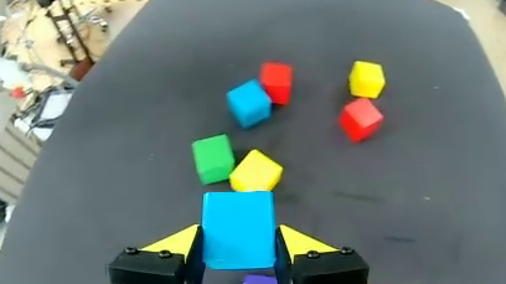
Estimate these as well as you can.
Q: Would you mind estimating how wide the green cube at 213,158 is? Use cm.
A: 3.4
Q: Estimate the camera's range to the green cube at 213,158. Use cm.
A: 22.0
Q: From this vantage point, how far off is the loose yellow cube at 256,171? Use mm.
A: 213
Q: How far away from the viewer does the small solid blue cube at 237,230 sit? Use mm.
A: 99
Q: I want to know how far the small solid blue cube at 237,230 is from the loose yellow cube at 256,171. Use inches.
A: 4.5
